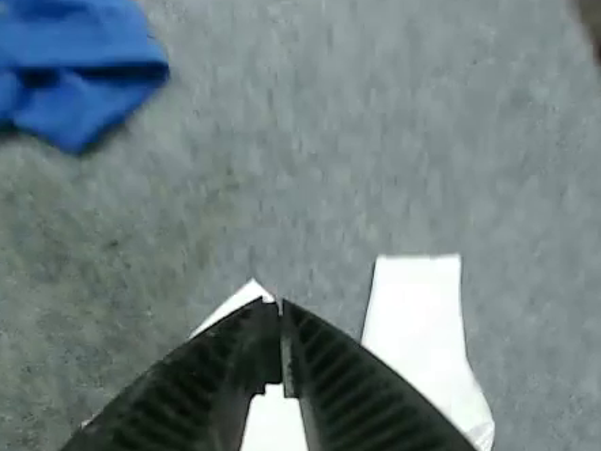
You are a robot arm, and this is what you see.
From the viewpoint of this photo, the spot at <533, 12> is 422 millimetres away.
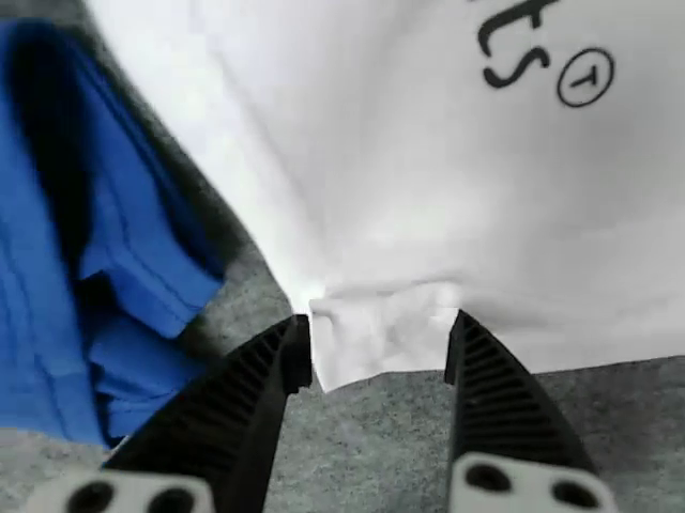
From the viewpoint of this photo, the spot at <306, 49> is 106 millimetres away.
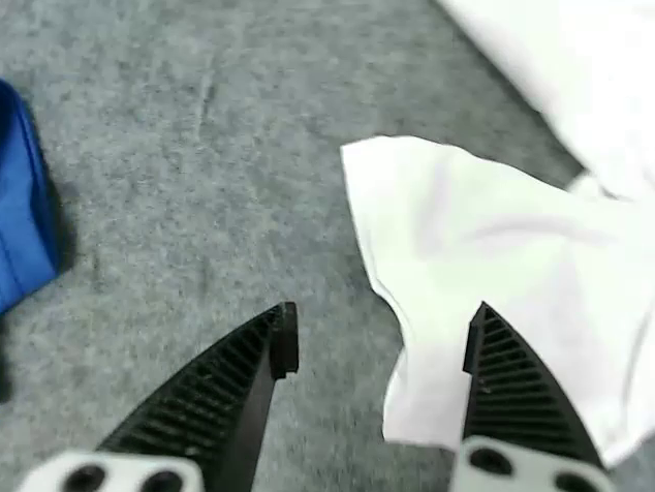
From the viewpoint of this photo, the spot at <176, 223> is 181 millimetres away.
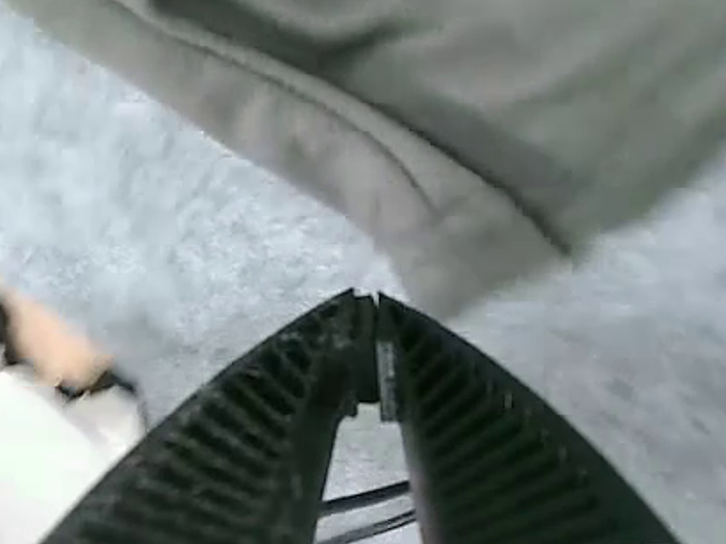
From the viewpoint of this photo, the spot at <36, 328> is 261 millimetres away.
